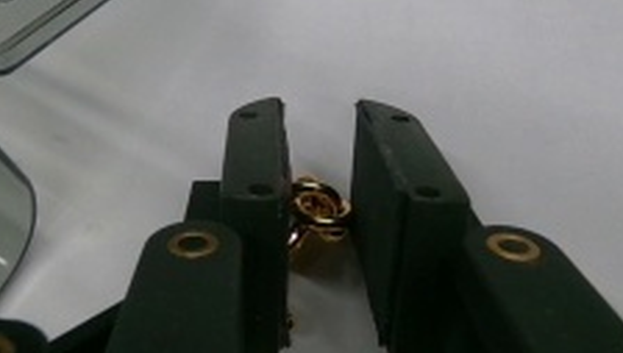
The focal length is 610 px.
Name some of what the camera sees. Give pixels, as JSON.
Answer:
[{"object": "small gold ring-shaped trinket", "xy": [315, 209]}]

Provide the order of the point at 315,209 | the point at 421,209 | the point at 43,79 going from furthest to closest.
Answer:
the point at 43,79 > the point at 315,209 > the point at 421,209

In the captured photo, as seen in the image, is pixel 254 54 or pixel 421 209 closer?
pixel 421 209

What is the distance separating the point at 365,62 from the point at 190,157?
0.137 feet

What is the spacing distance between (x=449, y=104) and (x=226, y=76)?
46 mm

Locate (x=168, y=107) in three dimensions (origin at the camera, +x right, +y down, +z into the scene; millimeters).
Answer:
(-30, -14, 122)

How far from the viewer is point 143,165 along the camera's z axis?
0.385 feet

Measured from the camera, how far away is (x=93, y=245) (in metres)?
0.111

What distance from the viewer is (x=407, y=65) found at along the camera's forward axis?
0.128 meters

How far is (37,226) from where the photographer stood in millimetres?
112

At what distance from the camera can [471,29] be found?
13.2cm

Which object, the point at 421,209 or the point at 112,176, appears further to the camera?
the point at 112,176

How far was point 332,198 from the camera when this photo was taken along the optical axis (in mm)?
99

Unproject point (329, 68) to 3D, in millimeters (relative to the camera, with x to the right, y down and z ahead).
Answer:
(4, -23, 127)

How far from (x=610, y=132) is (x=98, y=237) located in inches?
3.99

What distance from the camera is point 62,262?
0.109 meters

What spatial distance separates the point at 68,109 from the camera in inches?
4.79

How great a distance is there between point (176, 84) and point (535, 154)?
7.3cm
